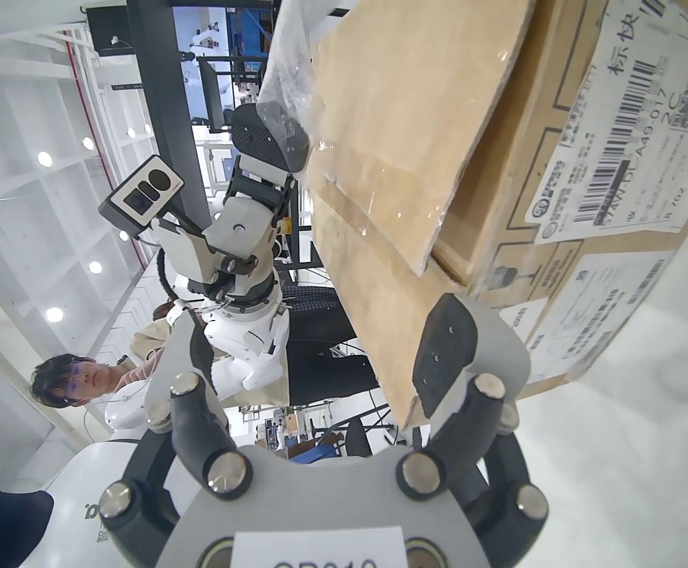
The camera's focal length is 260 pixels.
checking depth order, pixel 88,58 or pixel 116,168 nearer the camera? Pixel 88,58
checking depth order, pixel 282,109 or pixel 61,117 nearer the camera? Pixel 282,109
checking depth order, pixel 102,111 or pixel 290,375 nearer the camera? Pixel 290,375
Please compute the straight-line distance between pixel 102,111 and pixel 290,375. 596 centimeters
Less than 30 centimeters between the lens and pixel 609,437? Yes
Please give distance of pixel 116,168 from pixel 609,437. 661 centimeters
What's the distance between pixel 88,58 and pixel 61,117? 109 centimeters
